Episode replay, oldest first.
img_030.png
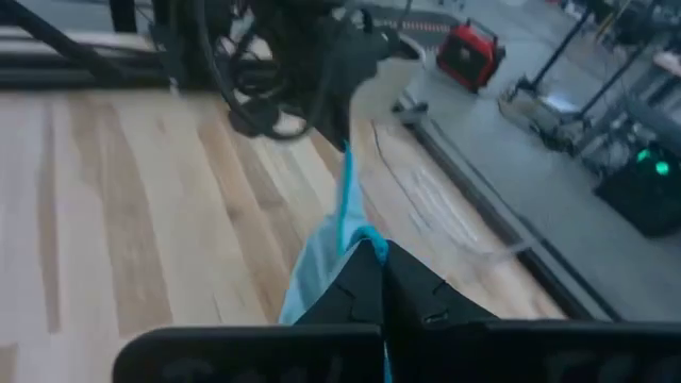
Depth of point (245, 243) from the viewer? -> about 43.0 centimeters
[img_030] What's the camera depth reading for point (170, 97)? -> about 57.5 centimeters
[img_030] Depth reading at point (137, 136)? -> about 49.6 centimeters
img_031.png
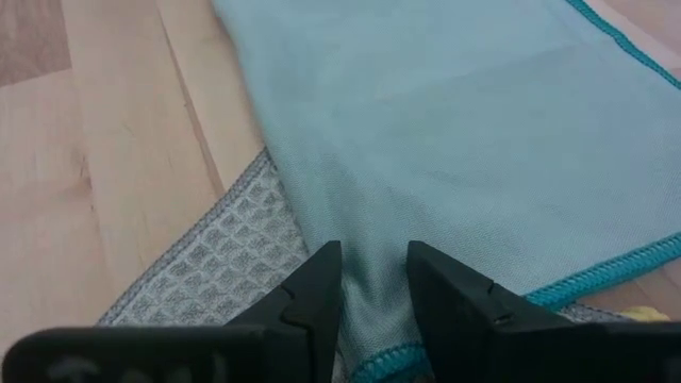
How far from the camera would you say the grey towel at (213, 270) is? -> about 10.7 centimeters
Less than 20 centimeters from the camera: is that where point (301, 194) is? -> yes
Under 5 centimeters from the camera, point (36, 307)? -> no
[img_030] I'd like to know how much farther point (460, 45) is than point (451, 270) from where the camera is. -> about 259.3 centimeters
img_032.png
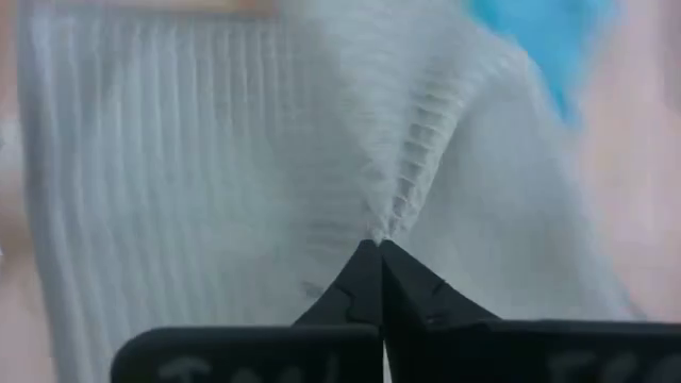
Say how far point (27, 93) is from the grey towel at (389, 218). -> about 16.0 centimeters
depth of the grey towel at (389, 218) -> about 17.4 centimeters
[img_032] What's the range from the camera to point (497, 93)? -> about 20.3 centimeters
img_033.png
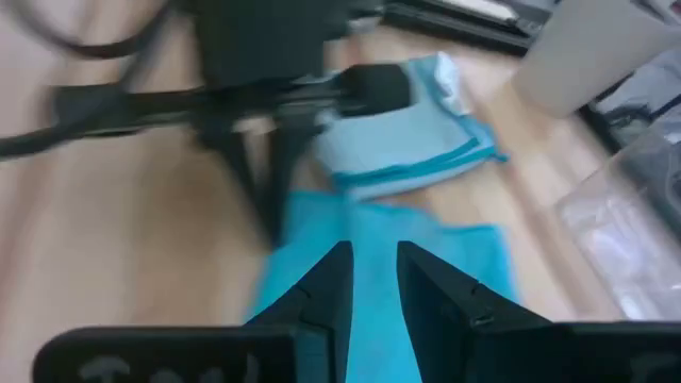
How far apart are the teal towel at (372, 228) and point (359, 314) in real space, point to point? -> about 6.3 centimeters
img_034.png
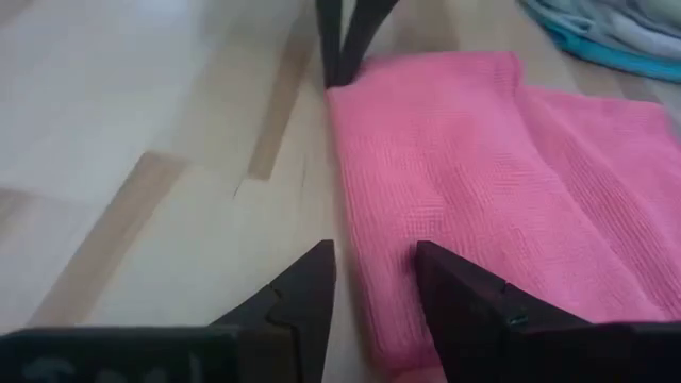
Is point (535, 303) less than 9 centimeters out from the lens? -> yes
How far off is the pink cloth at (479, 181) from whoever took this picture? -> about 13.4 centimeters
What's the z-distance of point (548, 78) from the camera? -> about 21.6 centimeters
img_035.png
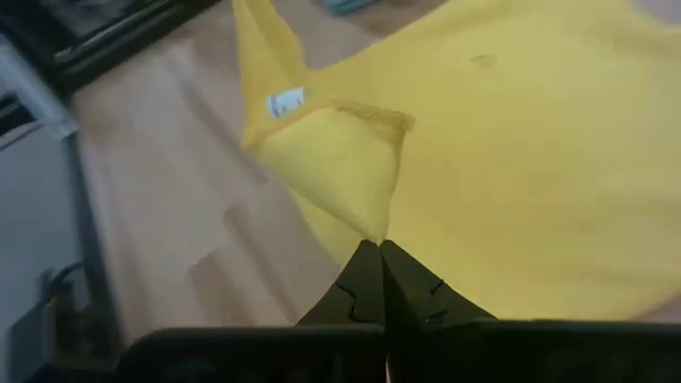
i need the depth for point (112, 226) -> about 30.1 centimeters
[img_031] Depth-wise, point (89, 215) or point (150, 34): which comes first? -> point (89, 215)
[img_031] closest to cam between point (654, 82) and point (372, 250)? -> point (372, 250)
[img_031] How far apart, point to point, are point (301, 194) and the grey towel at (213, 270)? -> about 3.7 centimeters
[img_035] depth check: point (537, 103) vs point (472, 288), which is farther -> point (537, 103)
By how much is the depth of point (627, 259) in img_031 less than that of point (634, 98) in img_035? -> 11.6 centimeters
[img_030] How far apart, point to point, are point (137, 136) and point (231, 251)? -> about 23.6 centimeters
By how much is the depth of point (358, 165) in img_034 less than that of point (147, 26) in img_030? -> 51.4 centimeters
